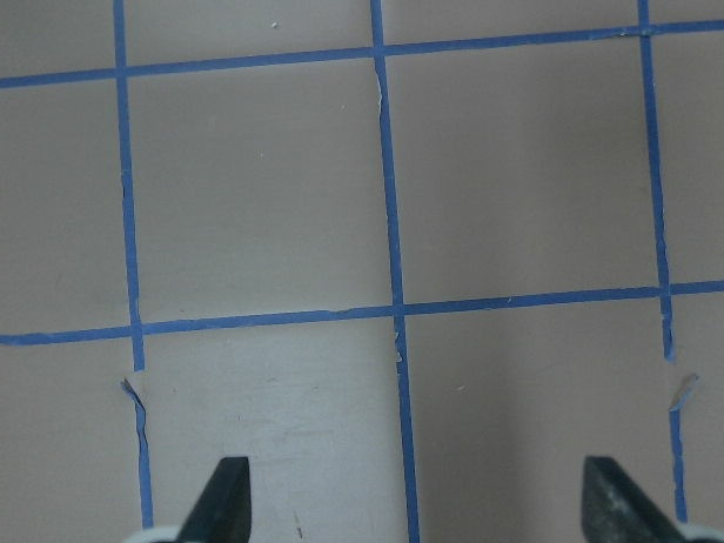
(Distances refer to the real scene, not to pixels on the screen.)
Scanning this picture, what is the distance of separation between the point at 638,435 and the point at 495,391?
135mm

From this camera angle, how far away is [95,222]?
0.511 metres

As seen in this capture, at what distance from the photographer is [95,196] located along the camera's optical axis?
0.511 m

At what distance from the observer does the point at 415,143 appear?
501 millimetres

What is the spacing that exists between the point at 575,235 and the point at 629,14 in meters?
0.211

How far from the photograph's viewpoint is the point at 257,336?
503 mm

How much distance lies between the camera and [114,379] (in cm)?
50.7

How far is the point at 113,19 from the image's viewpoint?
0.515m

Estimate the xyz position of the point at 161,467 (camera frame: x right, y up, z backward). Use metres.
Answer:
(-0.185, -0.181, -0.504)

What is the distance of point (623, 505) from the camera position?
12.0 centimetres

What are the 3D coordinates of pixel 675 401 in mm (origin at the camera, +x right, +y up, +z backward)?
(284, -118, -487)

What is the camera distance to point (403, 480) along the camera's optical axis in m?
0.495

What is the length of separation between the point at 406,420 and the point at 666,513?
250mm

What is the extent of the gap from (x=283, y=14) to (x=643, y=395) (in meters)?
0.482

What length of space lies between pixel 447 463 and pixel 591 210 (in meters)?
0.266

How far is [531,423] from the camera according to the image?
0.492 m

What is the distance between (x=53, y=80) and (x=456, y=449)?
50.9 cm

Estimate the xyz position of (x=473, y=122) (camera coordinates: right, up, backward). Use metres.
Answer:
(0.102, 0.137, -0.500)
